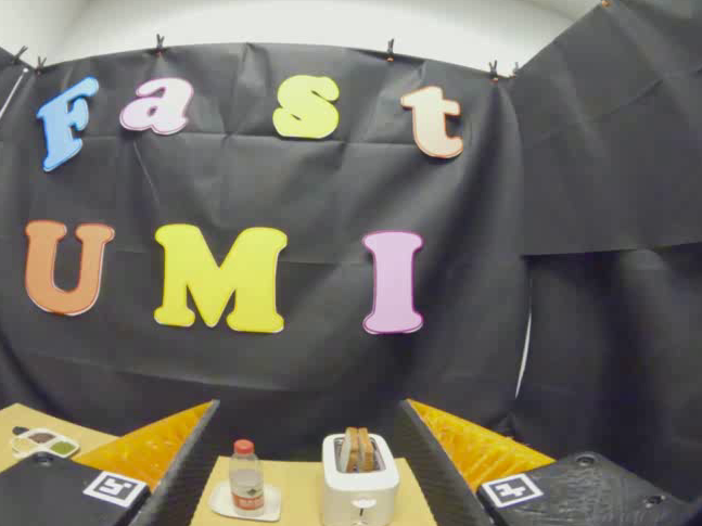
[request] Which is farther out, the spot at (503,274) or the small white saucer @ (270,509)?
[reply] spot at (503,274)
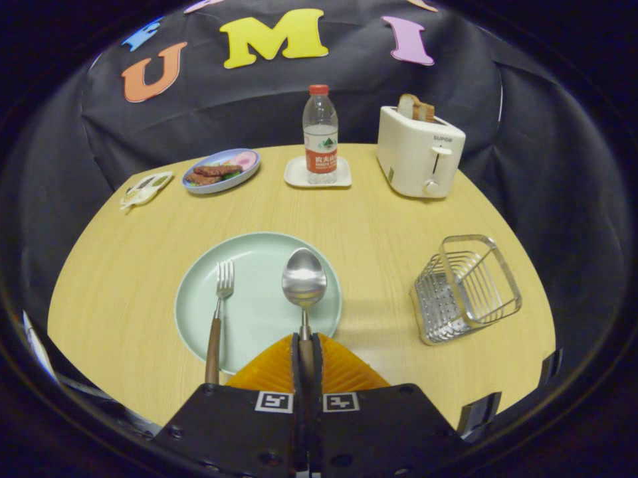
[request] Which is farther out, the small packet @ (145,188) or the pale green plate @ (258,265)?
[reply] small packet
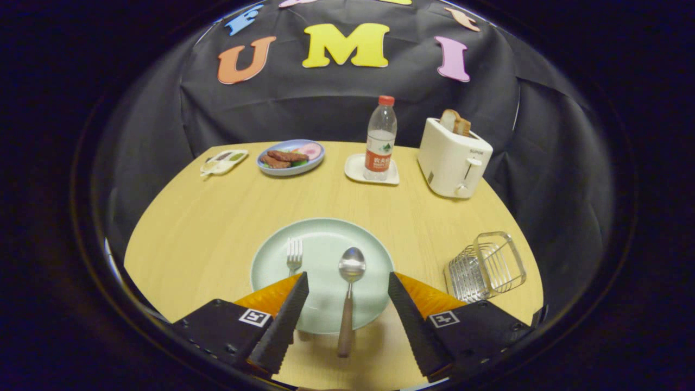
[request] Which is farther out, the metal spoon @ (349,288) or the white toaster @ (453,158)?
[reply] white toaster
